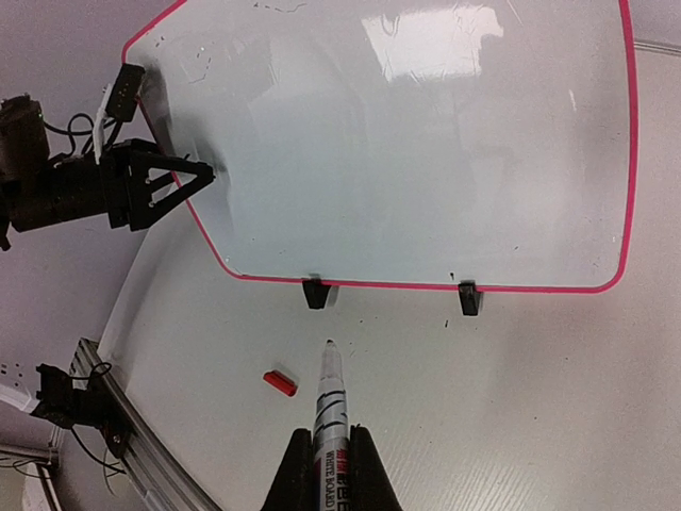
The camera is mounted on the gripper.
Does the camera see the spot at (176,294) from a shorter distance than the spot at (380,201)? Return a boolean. False
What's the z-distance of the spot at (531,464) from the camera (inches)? 9.1
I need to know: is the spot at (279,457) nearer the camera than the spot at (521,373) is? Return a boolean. False
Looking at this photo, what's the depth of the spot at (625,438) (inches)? 7.8
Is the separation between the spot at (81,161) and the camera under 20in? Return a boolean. True
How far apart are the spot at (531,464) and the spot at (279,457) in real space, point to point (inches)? 9.9
